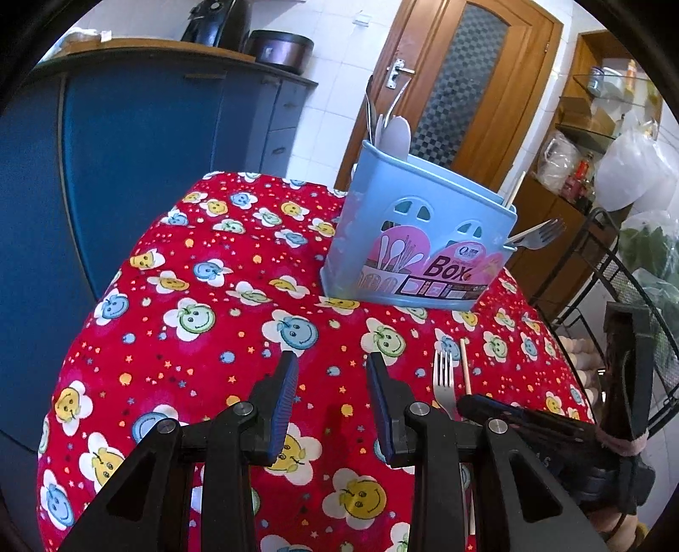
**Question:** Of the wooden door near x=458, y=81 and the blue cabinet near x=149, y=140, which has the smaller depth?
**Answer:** The blue cabinet.

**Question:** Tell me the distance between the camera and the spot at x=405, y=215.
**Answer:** 18.4 cm.

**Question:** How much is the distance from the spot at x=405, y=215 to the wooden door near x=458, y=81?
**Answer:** 135.0 cm.

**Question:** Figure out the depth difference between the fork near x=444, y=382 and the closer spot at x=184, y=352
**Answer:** 5.0 cm.

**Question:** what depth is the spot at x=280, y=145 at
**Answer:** 112.1 cm.

